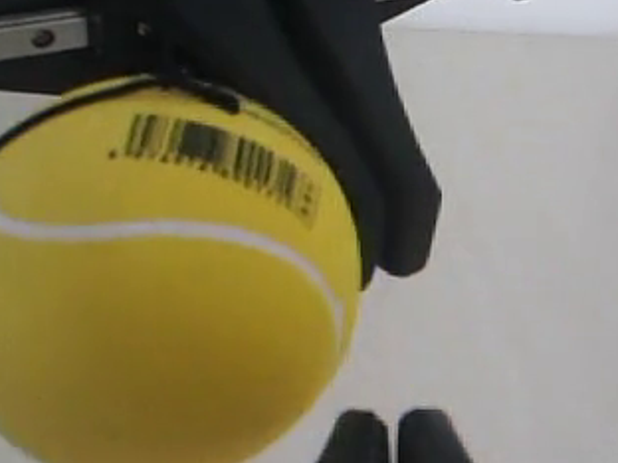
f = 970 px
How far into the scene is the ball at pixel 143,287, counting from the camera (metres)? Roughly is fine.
Around 0.12 m.

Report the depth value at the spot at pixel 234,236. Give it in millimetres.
Around 127 mm.

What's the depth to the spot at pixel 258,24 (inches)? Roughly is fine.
Around 7 in.

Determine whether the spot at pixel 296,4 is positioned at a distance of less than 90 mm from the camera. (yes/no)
No.

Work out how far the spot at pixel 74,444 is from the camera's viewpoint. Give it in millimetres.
Around 130 mm.

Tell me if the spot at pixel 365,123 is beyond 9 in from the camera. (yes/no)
No.

